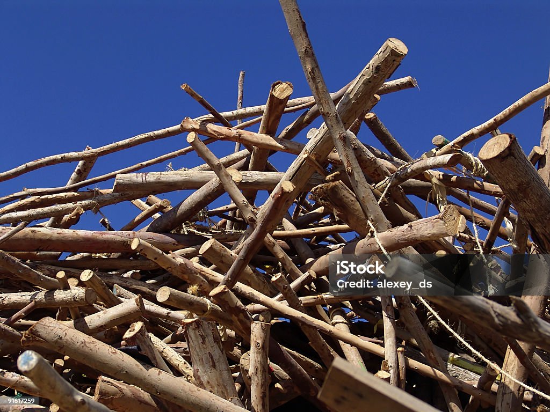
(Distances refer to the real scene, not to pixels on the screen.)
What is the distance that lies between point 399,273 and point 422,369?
1669 millimetres

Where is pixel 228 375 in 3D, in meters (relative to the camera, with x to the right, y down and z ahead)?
(-0.28, 1.02, 3.42)

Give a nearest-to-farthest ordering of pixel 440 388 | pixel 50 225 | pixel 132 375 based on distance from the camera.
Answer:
1. pixel 132 375
2. pixel 440 388
3. pixel 50 225

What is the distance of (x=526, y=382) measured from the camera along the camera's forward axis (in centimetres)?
385

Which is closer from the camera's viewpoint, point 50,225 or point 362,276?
point 362,276

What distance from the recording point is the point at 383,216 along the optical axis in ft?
12.3

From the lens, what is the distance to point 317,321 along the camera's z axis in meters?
3.82

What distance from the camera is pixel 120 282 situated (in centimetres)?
469

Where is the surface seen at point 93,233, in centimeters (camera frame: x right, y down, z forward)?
(-150, 22, 471)

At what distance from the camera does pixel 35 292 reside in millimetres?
4219

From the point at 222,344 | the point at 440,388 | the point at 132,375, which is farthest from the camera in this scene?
the point at 440,388

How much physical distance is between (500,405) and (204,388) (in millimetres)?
1864

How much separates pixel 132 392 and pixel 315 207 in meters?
3.40

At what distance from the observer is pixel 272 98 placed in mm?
4473

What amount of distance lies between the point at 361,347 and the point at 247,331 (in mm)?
768

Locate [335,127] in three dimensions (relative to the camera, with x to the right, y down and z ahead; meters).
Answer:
(0.39, -0.51, 3.67)

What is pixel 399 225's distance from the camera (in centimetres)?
452

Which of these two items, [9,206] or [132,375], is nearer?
[132,375]

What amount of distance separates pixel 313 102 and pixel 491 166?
2372 mm

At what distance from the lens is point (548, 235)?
3432 millimetres

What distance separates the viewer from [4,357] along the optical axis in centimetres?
440

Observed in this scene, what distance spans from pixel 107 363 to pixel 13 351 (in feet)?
5.04

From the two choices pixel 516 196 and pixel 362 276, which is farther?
pixel 362 276
